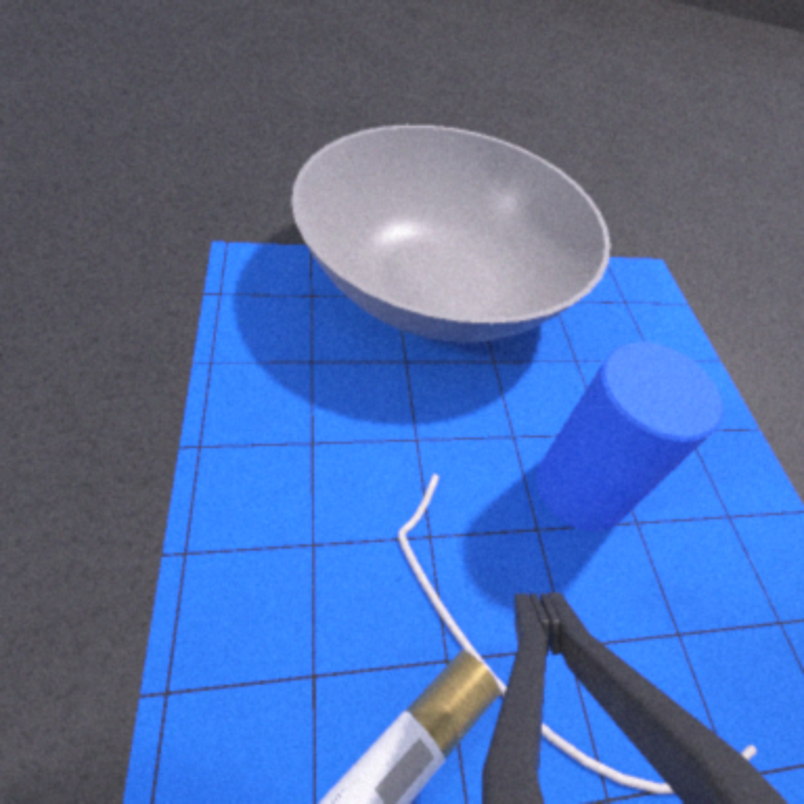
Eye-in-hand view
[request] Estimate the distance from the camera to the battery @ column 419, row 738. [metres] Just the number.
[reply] 0.183
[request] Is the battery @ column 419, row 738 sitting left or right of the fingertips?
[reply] left
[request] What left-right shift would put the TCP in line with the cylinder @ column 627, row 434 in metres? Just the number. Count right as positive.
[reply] 0.040
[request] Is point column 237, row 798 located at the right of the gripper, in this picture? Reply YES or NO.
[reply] NO
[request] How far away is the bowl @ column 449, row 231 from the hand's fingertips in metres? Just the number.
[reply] 0.278
